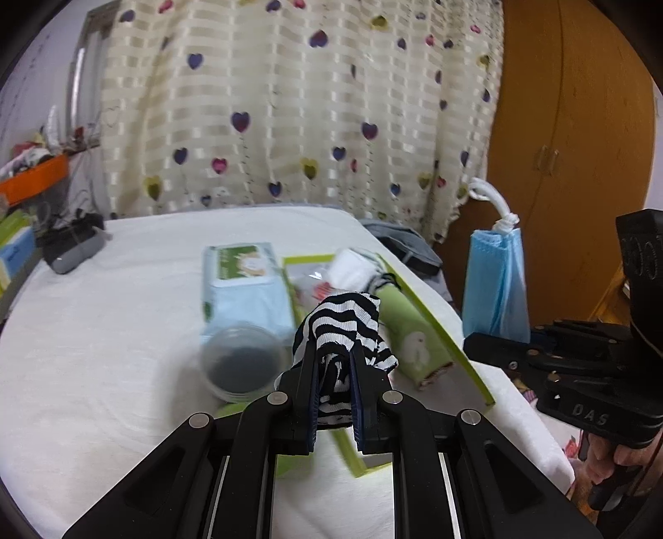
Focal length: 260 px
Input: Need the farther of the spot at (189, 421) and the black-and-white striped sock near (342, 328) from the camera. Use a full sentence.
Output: In this photo, of the spot at (189, 421) and the black-and-white striped sock near (342, 328), the more distant one is the black-and-white striped sock near (342, 328).
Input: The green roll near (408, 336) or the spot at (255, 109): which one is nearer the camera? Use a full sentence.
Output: Of the two, the green roll near (408, 336) and the spot at (255, 109), the one nearest the camera is the green roll near (408, 336).
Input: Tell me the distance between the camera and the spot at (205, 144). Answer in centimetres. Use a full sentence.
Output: From where the picture was taken, the spot at (205, 144) is about 56.0cm away.
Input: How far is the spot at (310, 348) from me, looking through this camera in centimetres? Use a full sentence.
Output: From where the picture was taken, the spot at (310, 348) is about 10.5cm away.
